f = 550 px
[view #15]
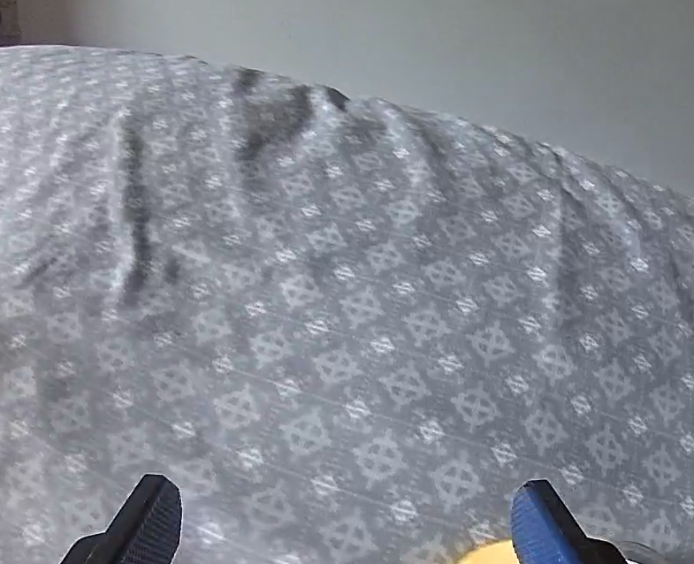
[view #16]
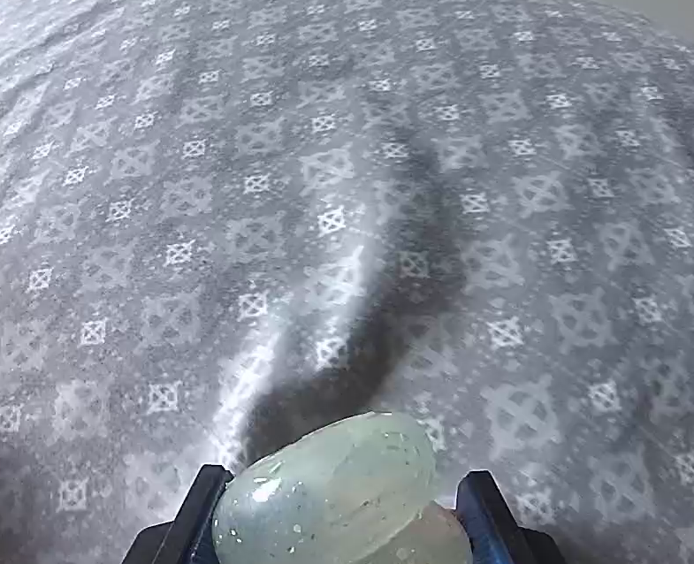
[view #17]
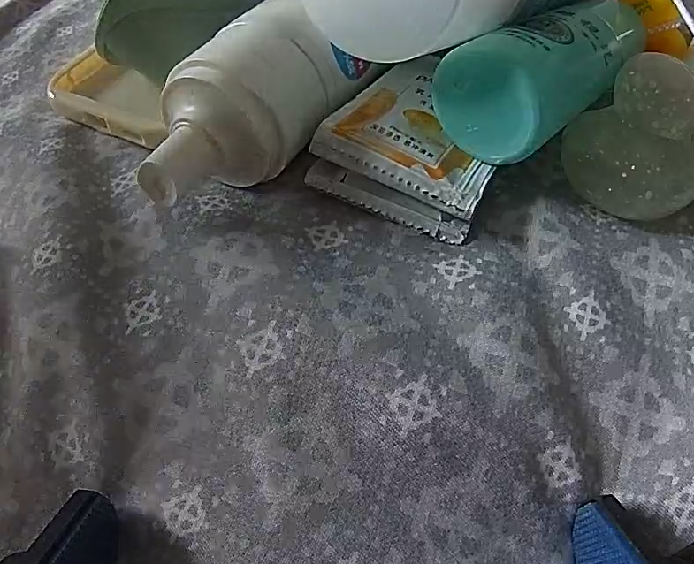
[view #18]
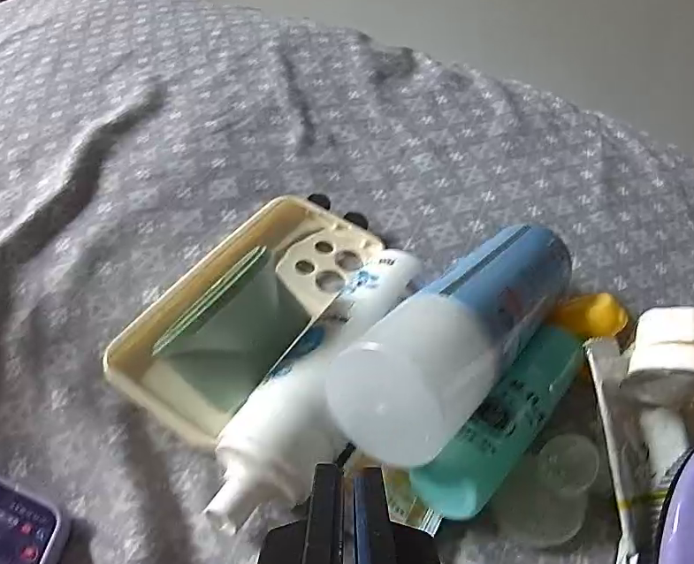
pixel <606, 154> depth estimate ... 48.0 cm
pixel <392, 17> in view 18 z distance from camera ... 112.3 cm
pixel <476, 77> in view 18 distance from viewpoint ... 56.2 cm
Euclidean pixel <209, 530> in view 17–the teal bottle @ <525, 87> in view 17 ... 12.2 cm
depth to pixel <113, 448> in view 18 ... 22.6 cm
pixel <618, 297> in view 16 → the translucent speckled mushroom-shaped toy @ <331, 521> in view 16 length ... 13.2 cm
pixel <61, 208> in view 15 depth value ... 34.3 cm
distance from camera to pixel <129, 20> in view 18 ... 58.3 cm
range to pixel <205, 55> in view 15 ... 111.3 cm
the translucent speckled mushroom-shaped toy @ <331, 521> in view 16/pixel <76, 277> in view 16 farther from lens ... pixel <76, 277> in view 16
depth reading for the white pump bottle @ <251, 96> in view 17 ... 13.1 cm
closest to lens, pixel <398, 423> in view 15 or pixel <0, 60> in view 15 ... pixel <398, 423> in view 15
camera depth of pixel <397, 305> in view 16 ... 16.6 cm
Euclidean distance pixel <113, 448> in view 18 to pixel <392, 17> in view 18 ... 113.9 cm
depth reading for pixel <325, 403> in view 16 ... 14.6 cm
